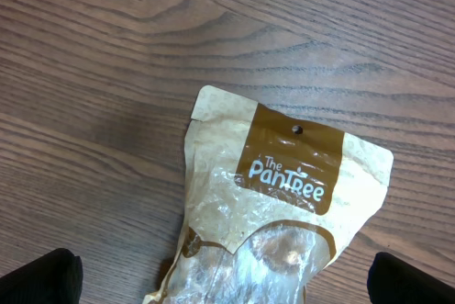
My fingers vs the packet: how far apart, left to right, in centimetres? 4.8 right
How far is it, along the gripper's heading, from the fingertips to the packet, in centimetres? Number only. 10.9
